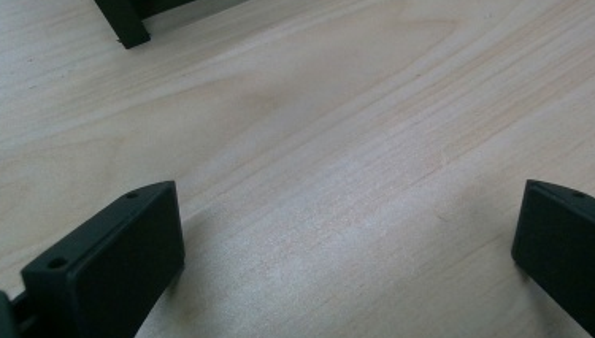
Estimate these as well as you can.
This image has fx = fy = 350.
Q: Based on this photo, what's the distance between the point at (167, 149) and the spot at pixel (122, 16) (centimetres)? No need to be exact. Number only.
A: 6
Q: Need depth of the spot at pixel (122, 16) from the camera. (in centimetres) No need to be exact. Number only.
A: 15
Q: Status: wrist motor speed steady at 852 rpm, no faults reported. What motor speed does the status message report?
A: 852 rpm.
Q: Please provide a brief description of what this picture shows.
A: The picture shows two black gripper jaws above a pale, wood-grained surface, with part of a dark object visible at the upper left edge.
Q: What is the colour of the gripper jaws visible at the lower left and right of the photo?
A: The gripper jaws are black.
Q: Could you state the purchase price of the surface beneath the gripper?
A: The photo cannot show its price.
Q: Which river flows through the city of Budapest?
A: The Danube flows through Budapest.
